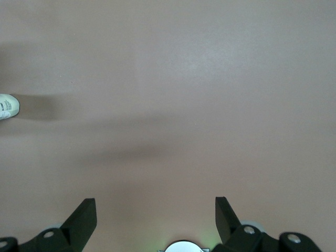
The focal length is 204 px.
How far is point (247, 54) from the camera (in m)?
0.579
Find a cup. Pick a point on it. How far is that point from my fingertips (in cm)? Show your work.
Where the fingertips would meet: pixel (156, 200), depth ~ 16.4 cm
Cup: pixel (7, 106), depth ~ 58.6 cm
Ahead = object depth - fingertip depth = 58.6 - 16.4 = 42.2 cm
Right of the fingertips ~ -45.9 cm
Down from the fingertips ~ -11.8 cm
Total distance = sqrt(ahead**2 + right**2 + down**2) = sqrt(42.2**2 + (-45.9)**2 + (-11.8)**2) = 63.5 cm
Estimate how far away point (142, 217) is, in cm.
70.9
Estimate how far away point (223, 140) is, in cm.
63.8
